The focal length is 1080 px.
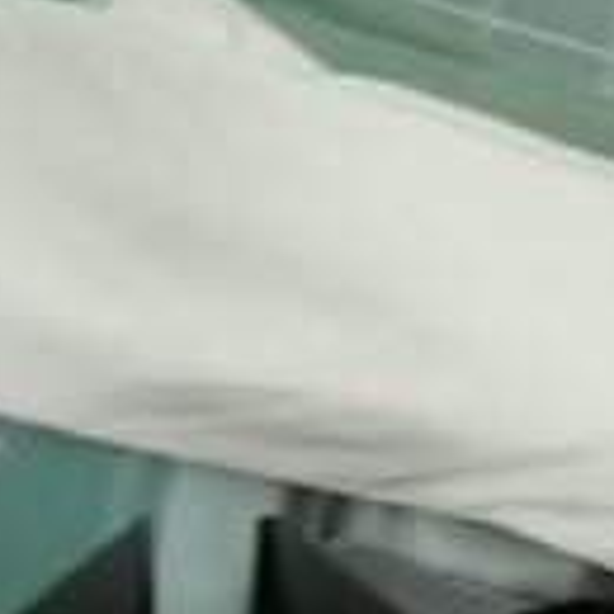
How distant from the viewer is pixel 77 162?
389 mm

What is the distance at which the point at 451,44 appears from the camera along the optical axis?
0.45 m

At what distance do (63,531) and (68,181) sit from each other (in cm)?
15.1

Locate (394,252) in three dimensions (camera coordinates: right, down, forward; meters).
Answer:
(0.031, -0.019, 0.393)

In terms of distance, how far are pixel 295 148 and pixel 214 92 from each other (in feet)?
0.12

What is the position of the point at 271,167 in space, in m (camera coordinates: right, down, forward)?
(-0.013, -0.050, 0.388)

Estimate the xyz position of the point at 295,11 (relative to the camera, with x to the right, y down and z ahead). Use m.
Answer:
(-0.005, -0.120, 0.444)

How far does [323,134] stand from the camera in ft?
1.28

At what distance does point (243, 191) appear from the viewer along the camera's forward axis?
387 millimetres

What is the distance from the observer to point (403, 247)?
393 millimetres

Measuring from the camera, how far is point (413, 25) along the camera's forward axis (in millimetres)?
449

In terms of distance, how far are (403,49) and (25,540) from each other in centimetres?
25.5

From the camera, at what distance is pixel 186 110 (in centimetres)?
38.8

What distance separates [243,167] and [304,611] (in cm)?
25.4

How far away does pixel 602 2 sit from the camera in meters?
0.45

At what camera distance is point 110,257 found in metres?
0.39
